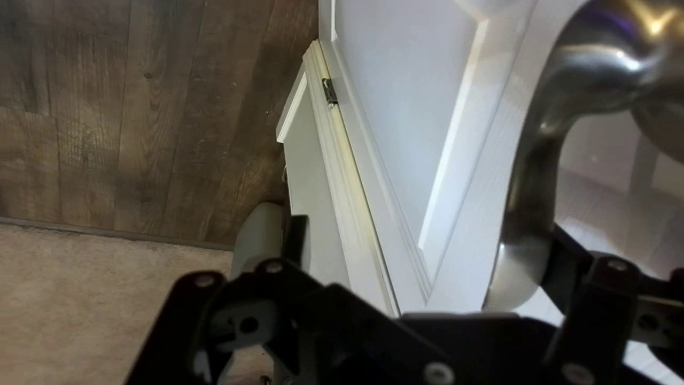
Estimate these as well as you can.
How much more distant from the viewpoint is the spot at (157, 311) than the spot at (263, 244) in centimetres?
52.0
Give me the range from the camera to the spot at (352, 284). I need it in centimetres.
55.8
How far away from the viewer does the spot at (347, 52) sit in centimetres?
79.4
